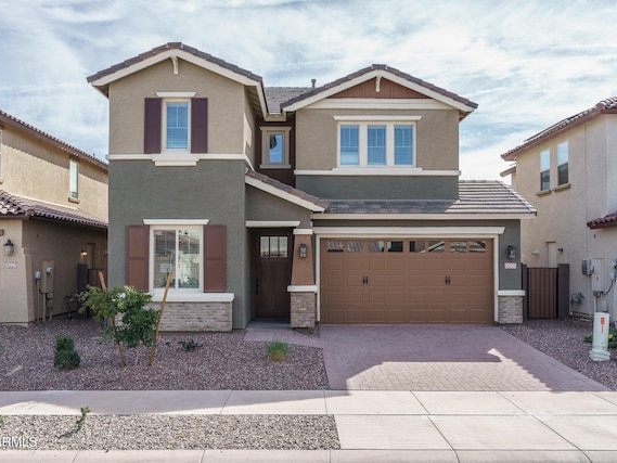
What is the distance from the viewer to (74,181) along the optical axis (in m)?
19.0

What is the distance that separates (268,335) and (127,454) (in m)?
6.40

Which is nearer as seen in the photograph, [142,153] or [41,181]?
[142,153]

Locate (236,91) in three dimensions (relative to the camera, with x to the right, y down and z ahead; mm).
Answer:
(-1761, -3442, 12326)

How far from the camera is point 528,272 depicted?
14.8 m

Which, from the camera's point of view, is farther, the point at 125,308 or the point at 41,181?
the point at 41,181

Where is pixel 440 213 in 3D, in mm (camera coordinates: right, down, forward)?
(3509, -490, 13324)

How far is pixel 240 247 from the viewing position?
40.2ft

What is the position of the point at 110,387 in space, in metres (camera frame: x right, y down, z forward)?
(-3.19, 2.51, 8.05)

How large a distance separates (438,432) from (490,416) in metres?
1.04

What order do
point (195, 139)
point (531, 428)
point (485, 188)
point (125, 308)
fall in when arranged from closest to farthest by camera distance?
1. point (531, 428)
2. point (125, 308)
3. point (195, 139)
4. point (485, 188)

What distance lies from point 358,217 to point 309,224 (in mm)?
1499

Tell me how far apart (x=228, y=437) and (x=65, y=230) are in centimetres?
1212

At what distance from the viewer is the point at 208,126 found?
1228 cm

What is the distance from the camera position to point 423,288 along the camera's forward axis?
13.7 metres

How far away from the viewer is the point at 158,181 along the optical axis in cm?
1231

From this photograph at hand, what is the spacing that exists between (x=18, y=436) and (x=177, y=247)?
6694mm

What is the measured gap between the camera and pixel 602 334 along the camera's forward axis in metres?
9.93

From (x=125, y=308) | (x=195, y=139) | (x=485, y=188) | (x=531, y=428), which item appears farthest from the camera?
(x=485, y=188)

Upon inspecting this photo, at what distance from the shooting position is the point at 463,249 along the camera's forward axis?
45.1 ft

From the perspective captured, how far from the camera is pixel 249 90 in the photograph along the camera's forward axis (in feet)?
42.1

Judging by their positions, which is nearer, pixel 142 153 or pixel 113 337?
pixel 113 337

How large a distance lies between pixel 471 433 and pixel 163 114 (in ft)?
32.7
